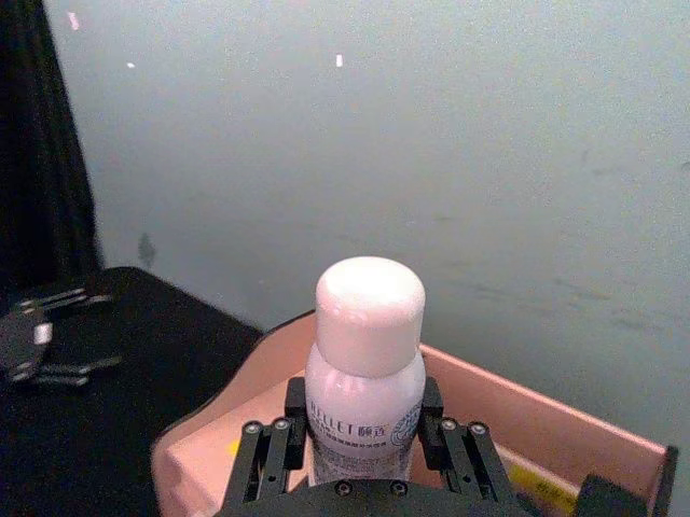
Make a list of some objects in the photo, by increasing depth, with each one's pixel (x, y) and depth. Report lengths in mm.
- black plastic part: [662, 501], 209 mm
- yellow object: [538, 488], 240 mm

